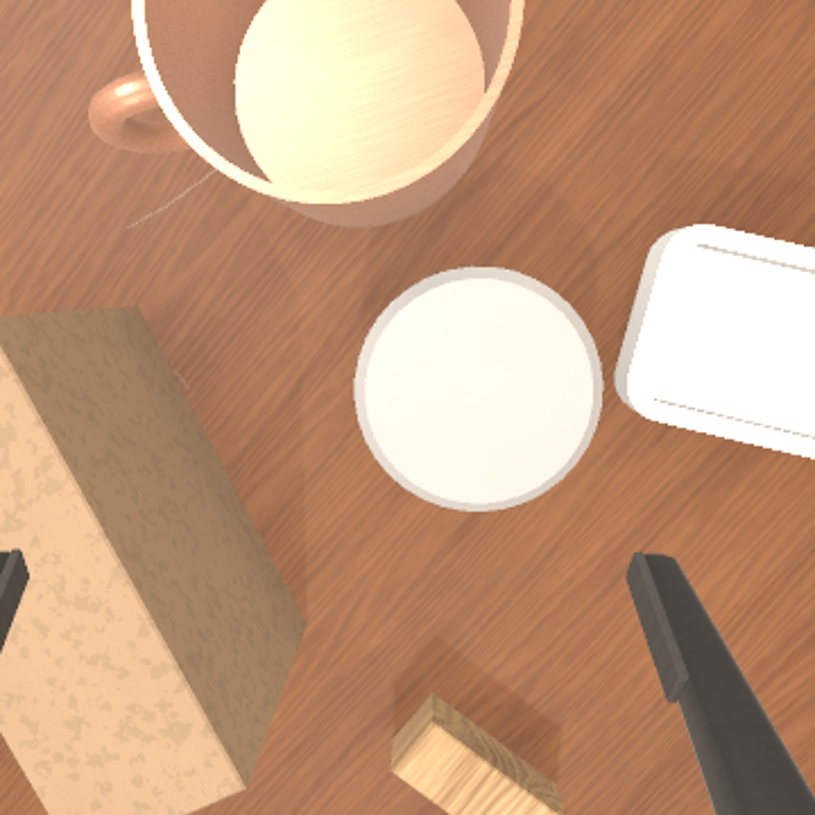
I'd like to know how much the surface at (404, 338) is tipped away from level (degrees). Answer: 0
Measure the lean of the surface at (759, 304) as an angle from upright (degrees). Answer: 90
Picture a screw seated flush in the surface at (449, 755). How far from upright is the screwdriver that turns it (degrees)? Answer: 1
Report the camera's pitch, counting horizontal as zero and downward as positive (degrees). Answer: 81
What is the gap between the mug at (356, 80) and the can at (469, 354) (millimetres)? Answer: 23
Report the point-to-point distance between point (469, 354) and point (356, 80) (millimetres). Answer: 110
